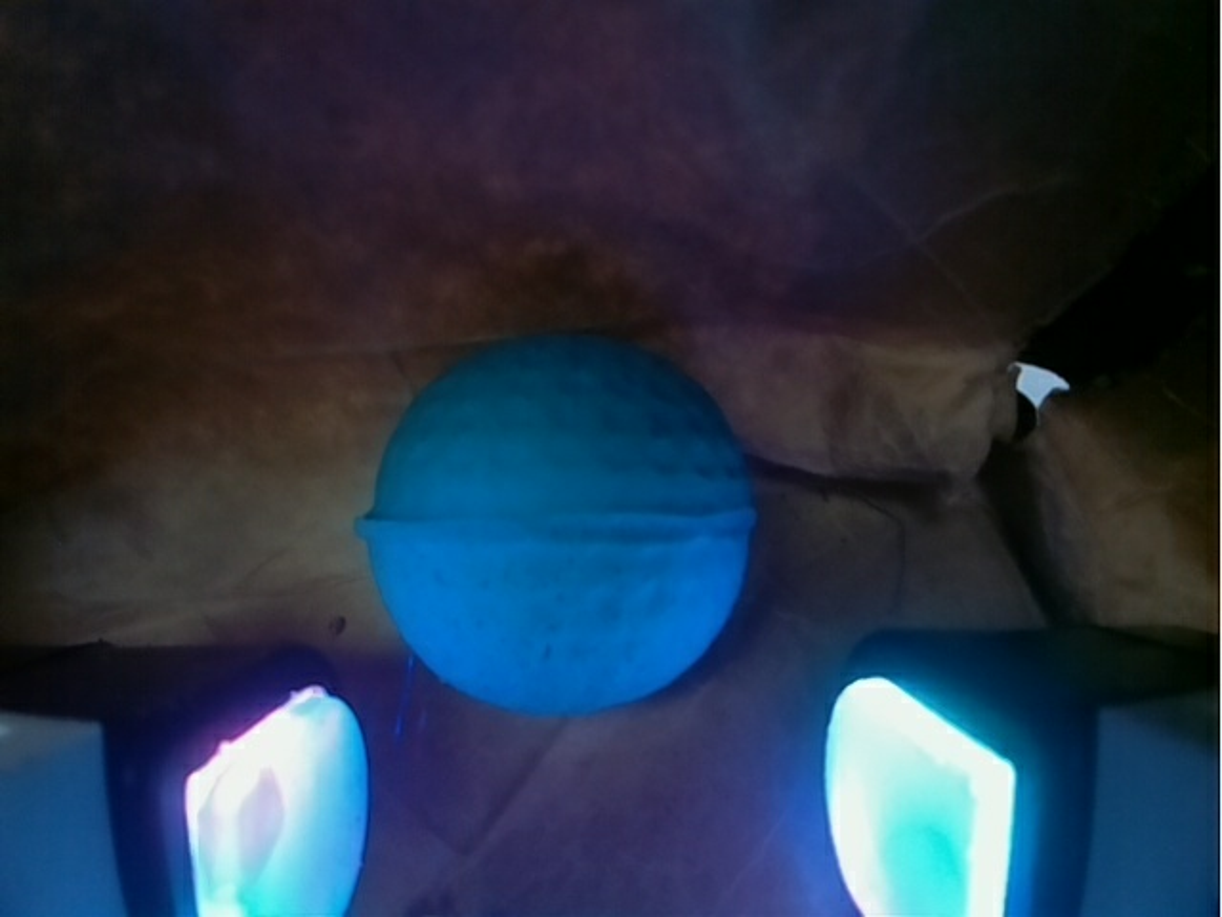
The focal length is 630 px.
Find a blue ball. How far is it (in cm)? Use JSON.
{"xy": [554, 518], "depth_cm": 5.7}
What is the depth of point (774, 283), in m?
0.066
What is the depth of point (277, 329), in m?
0.073
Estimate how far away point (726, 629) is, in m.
0.077
